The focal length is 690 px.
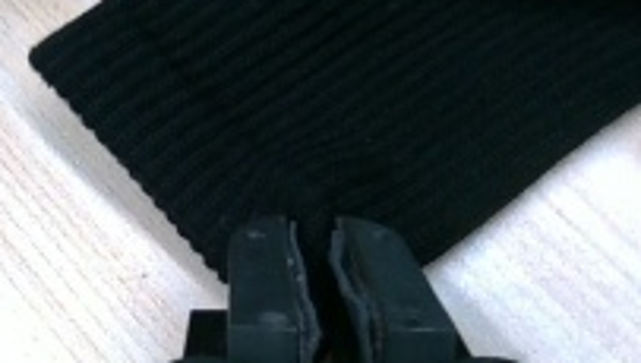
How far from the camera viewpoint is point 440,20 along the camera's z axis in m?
0.115

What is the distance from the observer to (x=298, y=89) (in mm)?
109

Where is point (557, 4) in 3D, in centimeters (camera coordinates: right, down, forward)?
(3.8, -2.8, 11.7)

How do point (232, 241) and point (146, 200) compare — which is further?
point (146, 200)

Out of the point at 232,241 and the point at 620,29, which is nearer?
the point at 232,241

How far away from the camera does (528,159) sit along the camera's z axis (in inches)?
4.18

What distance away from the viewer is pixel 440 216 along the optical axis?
100mm

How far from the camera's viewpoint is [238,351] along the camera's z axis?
0.071 metres

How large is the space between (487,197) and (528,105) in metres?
0.016

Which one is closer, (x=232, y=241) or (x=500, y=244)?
(x=232, y=241)

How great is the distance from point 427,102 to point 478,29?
17 millimetres

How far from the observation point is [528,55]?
112 millimetres

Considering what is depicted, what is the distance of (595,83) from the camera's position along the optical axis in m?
0.111

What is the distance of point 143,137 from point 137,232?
24 millimetres

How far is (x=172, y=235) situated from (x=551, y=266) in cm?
6.4

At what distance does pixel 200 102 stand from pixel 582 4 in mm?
63

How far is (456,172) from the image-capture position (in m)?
0.103

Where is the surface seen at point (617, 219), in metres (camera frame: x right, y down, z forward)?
(0.049, 0.007, 0.120)

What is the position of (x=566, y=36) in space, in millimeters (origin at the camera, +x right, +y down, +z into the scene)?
(38, -23, 114)

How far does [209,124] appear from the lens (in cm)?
10.3

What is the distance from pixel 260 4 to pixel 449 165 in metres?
0.040
